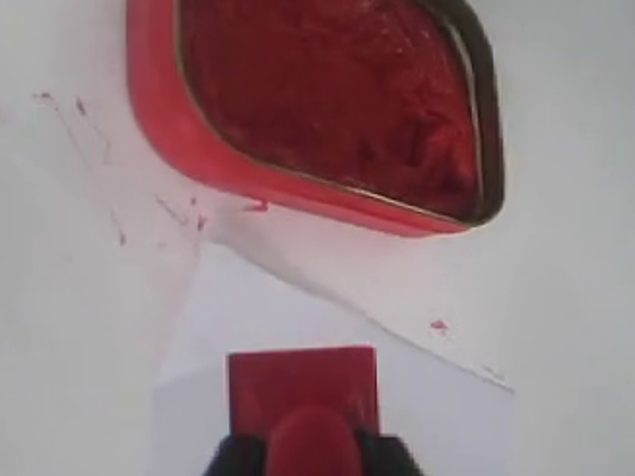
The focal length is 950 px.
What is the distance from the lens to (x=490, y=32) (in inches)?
15.27

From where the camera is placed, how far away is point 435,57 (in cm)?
31.6

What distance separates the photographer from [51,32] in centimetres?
24.2

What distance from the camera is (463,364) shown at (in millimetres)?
312

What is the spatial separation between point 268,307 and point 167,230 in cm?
3.6

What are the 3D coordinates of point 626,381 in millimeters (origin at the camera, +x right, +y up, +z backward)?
(120, -56, -377)

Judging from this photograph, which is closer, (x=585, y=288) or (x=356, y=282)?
(x=356, y=282)

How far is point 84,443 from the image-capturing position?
0.694 ft

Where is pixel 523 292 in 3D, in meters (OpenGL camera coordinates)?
(0.075, -0.020, -0.349)

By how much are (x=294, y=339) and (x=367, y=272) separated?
0.134 feet

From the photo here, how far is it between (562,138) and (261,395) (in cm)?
30.1

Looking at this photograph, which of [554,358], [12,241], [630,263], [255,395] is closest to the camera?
[255,395]

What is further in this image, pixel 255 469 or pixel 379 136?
pixel 379 136

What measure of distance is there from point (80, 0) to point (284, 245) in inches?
3.40

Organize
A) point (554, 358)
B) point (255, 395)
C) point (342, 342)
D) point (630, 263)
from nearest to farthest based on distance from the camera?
1. point (255, 395)
2. point (342, 342)
3. point (554, 358)
4. point (630, 263)

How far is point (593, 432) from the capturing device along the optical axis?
1.152 feet

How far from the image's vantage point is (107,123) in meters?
0.245

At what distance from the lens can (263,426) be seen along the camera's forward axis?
0.125 m

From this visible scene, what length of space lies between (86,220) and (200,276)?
0.114 ft

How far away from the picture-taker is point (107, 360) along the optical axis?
223 millimetres

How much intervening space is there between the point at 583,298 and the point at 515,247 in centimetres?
4.2

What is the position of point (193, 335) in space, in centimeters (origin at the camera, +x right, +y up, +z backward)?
(-3.2, -2.5, -24.2)
